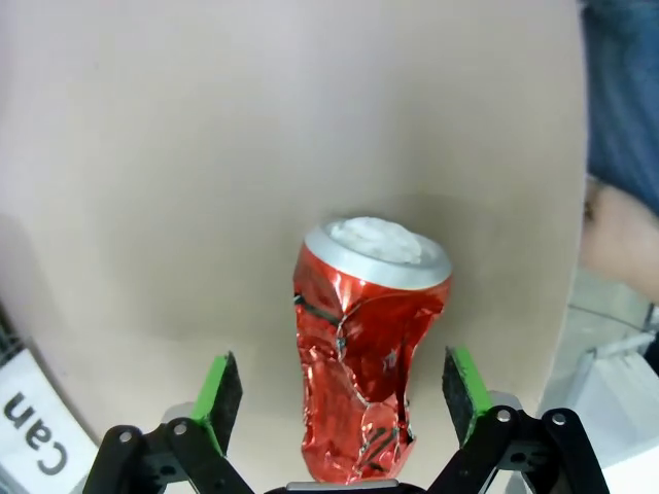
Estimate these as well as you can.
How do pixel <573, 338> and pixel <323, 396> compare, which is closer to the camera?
Pixel <323, 396>

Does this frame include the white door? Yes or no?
No

